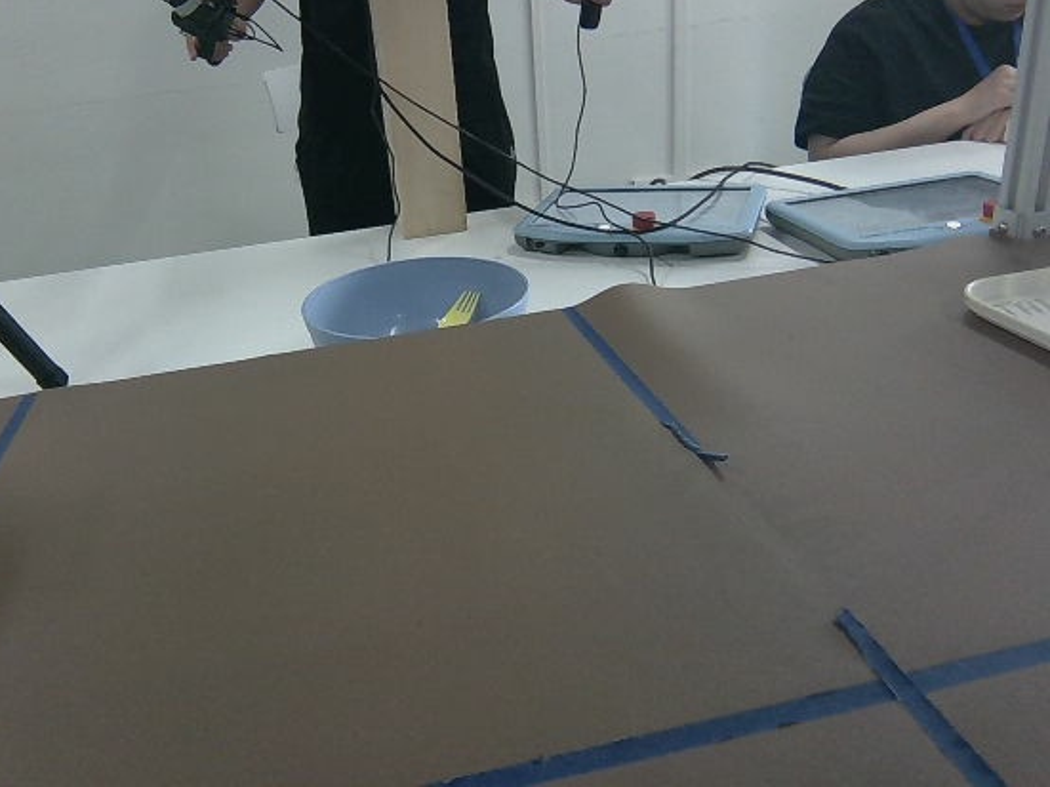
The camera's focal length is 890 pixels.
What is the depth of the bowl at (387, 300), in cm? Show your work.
Physical size ≈ 19.5 cm
Opposite edges: (301, 312), (524, 280)
Size in pixels = √((524 - 301)² + (312 - 280)²) = 225 px
Distance from the camera = focal length × physical size / size in pixels = 890 × 19.5 / 225 = 77.1 cm
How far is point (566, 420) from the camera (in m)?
0.519
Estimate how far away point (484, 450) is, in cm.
49.7
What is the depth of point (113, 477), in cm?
51.3
